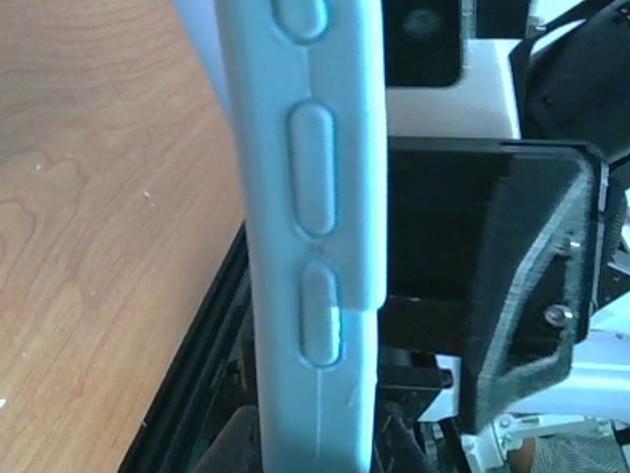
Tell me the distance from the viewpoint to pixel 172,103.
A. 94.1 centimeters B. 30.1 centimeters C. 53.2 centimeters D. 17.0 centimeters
C. 53.2 centimeters
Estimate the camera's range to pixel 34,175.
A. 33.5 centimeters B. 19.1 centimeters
A. 33.5 centimeters
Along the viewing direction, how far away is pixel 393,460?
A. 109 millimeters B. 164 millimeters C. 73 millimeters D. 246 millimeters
C. 73 millimeters
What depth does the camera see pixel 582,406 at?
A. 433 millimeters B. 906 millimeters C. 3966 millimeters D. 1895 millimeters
A. 433 millimeters
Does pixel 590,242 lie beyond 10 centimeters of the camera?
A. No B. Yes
B. Yes
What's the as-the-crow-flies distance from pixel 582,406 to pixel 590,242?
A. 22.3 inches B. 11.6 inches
B. 11.6 inches
